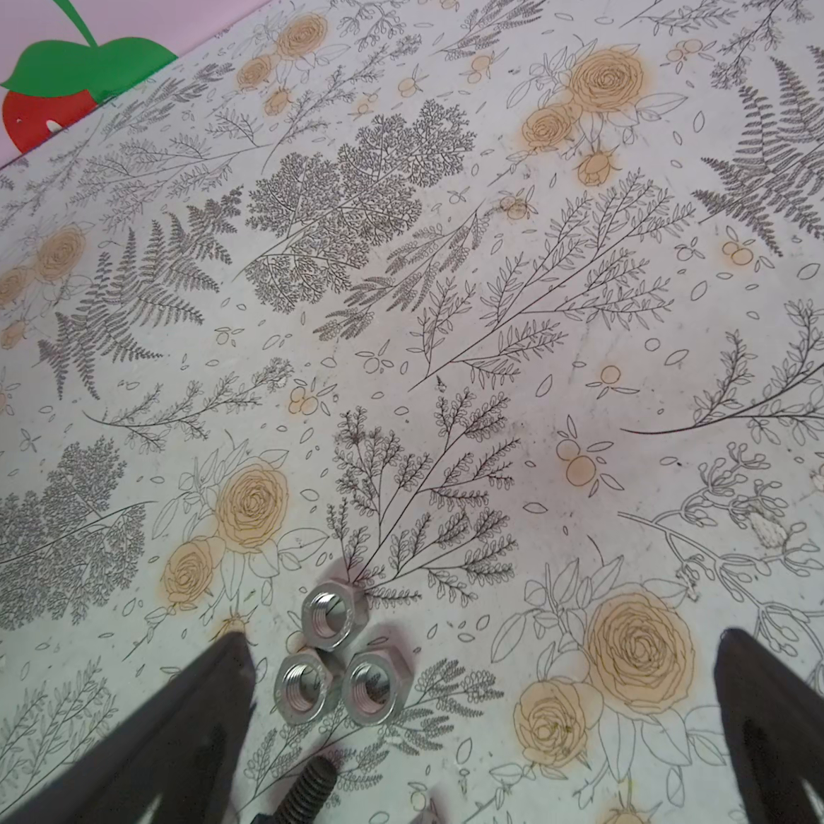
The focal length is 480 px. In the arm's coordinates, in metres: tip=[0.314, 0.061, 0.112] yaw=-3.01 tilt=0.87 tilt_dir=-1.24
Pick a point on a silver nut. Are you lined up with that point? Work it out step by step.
Silver nut: pixel (377, 684)
Where the gripper would land if lowered vertically: (545, 631)
Offset right in the image ≈ -0.068 m
Offset up in the image ≈ -0.019 m
Image right, in the arm's axes = (cos(yaw), sin(yaw)) = (cos(-3.01), sin(-3.01)) = (-0.991, -0.131)
Image up, in the arm's axes = (-sin(yaw), cos(yaw)) = (0.131, -0.991)
Move = offset right × image right + offset up × image up = -0.068 × (-0.991, -0.131) + (-0.019) × (0.131, -0.991) = (0.065, 0.028) m
Target = tip + move = (0.314, 0.061) + (0.065, 0.028) = (0.379, 0.089) m
Length of the move = √(0.065² + 0.028²) = 0.071 m
Lined up (within 0.02 m)? 0.071 ≥ 0.02, so no
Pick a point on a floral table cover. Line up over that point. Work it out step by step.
Floral table cover: pixel (556, 304)
Where the gripper would land if lowered vertically: (545, 631)
Offset right in the image ≈ 0.012 m
Offset up in the image ≈ 0.135 m
Image right, in the arm's axes = (cos(yaw), sin(yaw)) = (cos(-3.01), sin(-3.01)) = (-0.991, -0.131)
Image up, in the arm's axes = (-sin(yaw), cos(yaw)) = (0.131, -0.991)
Move = offset right × image right + offset up × image up = 0.012 × (-0.991, -0.131) + 0.135 × (0.131, -0.991) = (0.006, -0.135) m
Target = tip + move = (0.314, 0.061) + (0.006, -0.135) = (0.320, -0.074) m
Length of the move = √(0.006² + (-0.135)²) = 0.135 m
Lined up to begin with (within 0.02 m)? 0.135 ≥ 0.02, so no
